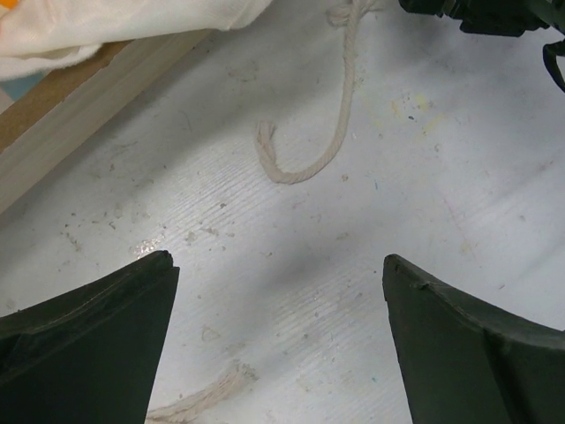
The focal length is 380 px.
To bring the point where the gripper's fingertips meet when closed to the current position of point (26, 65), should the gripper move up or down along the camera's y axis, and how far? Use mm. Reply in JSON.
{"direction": "up", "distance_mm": 78}

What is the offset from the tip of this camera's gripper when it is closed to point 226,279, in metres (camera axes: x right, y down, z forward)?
(-0.039, 0.031, 0.134)

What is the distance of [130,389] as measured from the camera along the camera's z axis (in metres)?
0.108

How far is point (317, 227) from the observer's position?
28.9 cm

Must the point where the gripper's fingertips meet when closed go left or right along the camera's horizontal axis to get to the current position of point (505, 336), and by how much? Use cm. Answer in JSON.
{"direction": "right", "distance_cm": 4.3}

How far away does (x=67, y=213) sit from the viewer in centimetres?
28.0

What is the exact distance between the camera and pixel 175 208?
0.933 ft

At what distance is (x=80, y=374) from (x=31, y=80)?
14.3 cm

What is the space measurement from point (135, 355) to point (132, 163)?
0.201 m

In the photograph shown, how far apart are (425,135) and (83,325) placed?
278 millimetres

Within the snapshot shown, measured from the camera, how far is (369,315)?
28.7 centimetres

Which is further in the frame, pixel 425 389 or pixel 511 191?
pixel 511 191

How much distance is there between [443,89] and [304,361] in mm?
238

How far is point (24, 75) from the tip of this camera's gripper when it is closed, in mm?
125

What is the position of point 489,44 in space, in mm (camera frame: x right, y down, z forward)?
(168, -136, 305)

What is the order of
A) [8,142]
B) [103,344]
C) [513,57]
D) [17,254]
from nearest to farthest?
1. [103,344]
2. [8,142]
3. [17,254]
4. [513,57]

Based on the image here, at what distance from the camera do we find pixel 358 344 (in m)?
0.285

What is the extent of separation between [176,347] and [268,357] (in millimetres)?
68

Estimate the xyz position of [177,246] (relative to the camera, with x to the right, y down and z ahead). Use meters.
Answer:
(-0.077, 0.025, 0.283)

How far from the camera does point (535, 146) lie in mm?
302

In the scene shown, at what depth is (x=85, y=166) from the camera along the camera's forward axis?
28.3 cm

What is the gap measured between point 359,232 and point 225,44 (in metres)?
0.177

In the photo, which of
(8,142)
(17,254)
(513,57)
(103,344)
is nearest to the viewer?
(103,344)

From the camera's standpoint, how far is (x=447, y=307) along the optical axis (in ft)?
0.287

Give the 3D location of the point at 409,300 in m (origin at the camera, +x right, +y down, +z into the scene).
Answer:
(0.039, 0.027, 0.115)

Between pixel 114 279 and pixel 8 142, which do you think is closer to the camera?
pixel 114 279

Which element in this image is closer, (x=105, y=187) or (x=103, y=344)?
(x=103, y=344)
